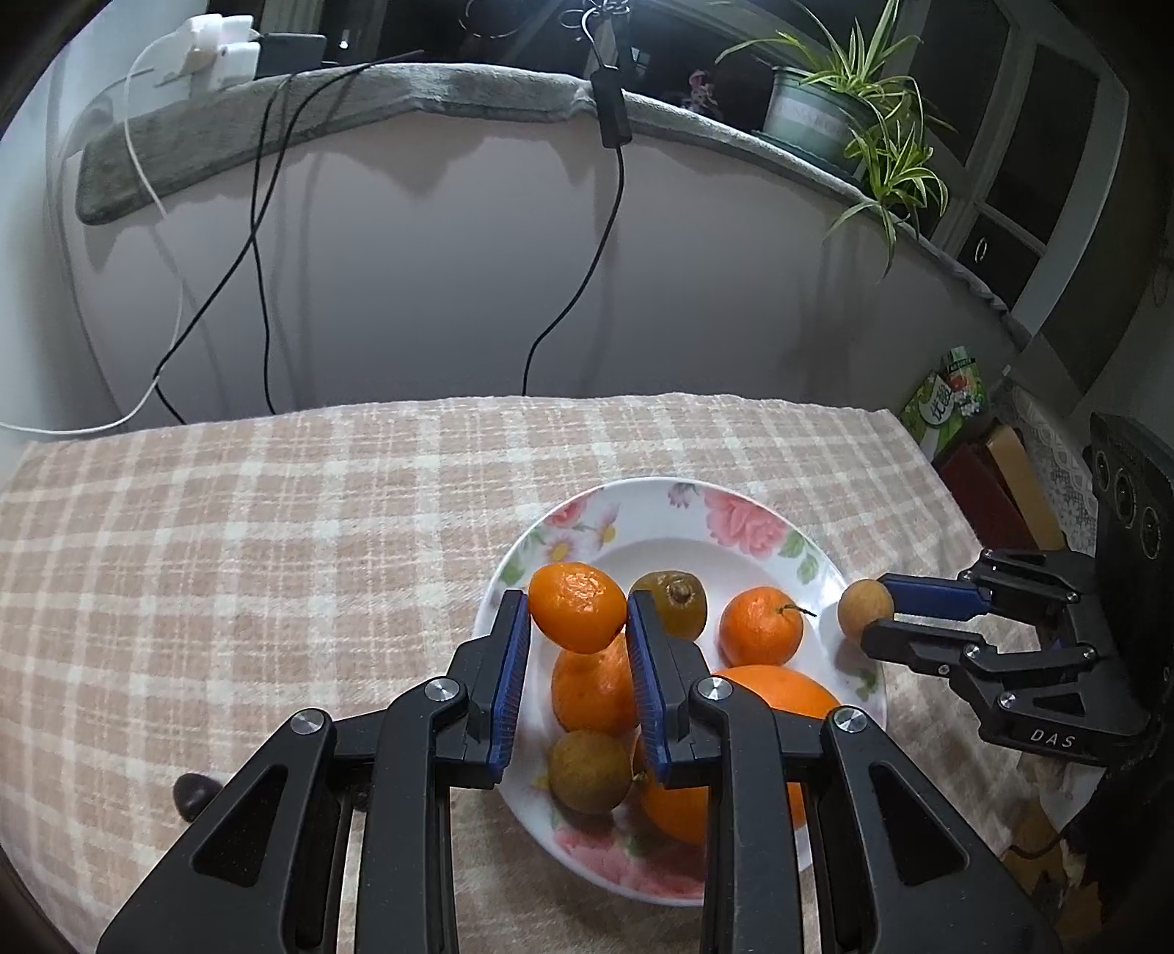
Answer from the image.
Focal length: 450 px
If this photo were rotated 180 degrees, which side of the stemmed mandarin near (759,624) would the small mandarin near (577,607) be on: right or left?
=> Right
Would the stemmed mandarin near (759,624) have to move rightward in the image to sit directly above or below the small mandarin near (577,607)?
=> No
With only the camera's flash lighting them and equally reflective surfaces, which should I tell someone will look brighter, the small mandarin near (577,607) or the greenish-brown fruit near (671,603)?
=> The small mandarin
